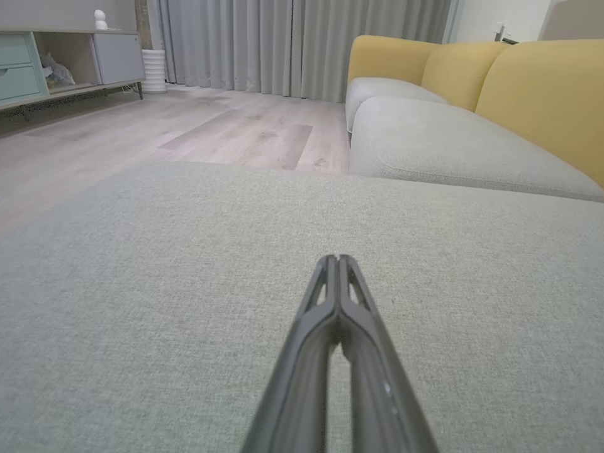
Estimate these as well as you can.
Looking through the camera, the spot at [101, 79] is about 222.7 cm away.
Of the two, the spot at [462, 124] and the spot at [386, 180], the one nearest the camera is the spot at [386, 180].
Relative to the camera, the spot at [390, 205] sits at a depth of 34.5 cm.
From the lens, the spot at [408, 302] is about 21.2 cm away.
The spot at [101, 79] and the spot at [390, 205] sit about 257.0 cm from each other.
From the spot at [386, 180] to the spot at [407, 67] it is 249.8 cm.
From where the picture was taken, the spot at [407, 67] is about 247.7 cm away.
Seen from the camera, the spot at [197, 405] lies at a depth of 15.8 cm.
